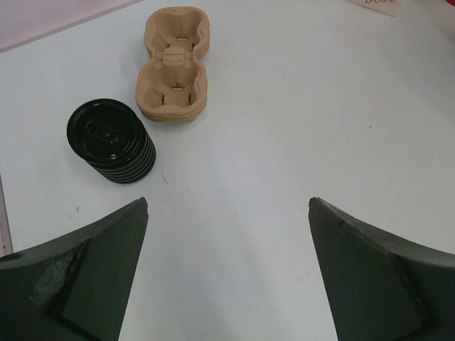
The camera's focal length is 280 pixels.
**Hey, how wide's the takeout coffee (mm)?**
The takeout coffee: about 87 millimeters.

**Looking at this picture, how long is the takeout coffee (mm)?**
Maybe 127 millimeters.

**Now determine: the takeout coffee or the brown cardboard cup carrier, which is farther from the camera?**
Probably the brown cardboard cup carrier.

